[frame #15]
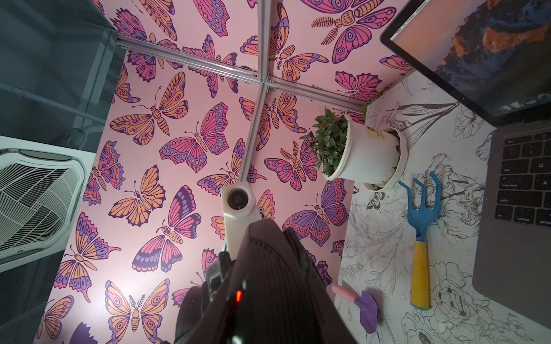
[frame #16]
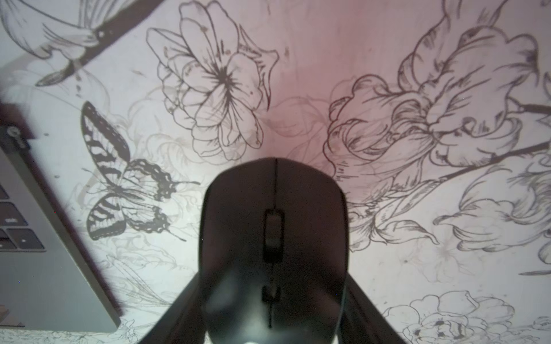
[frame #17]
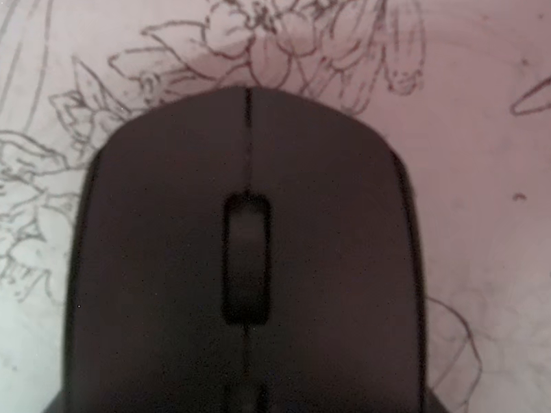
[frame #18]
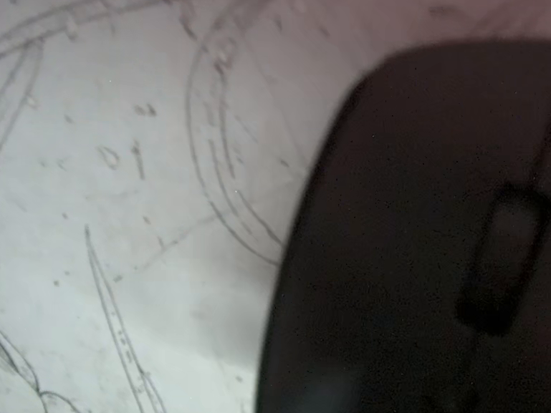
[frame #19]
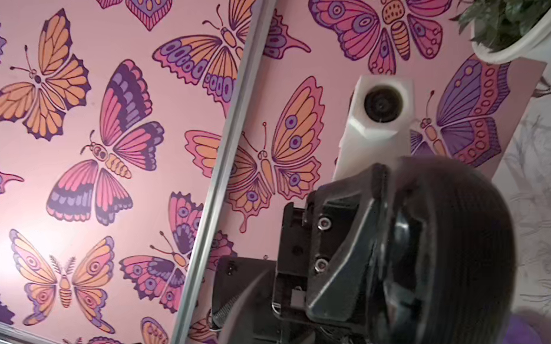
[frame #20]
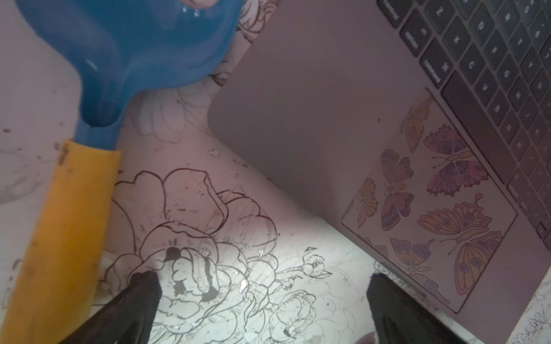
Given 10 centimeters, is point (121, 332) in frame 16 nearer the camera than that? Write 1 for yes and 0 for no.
0

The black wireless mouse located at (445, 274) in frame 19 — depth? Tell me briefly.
The black wireless mouse located at (445, 274) in frame 19 sits about 9.8 centimeters away.

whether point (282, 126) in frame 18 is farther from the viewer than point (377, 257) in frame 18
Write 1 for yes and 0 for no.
1

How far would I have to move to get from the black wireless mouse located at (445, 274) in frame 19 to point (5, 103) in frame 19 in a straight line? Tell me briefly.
It's about 79.4 centimeters.

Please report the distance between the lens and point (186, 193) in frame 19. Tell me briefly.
The depth is 70.8 centimeters.

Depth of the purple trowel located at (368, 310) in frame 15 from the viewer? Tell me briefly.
Its depth is about 44.3 centimeters.

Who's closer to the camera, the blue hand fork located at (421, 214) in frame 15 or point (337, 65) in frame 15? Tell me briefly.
It's the blue hand fork located at (421, 214) in frame 15.

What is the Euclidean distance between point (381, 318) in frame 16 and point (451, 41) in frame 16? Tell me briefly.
It's about 10.1 centimeters.

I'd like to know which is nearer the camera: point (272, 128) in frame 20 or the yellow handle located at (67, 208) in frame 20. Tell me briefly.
The yellow handle located at (67, 208) in frame 20, by the look of it.

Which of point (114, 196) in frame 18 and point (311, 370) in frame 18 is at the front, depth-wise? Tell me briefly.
That would be point (311, 370) in frame 18.

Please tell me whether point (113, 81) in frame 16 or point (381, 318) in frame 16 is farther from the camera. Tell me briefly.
Point (113, 81) in frame 16 is the more distant one.

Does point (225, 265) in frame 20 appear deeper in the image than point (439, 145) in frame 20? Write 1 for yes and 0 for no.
0

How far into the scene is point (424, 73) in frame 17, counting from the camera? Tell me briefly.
Looks like 8.5 centimeters.

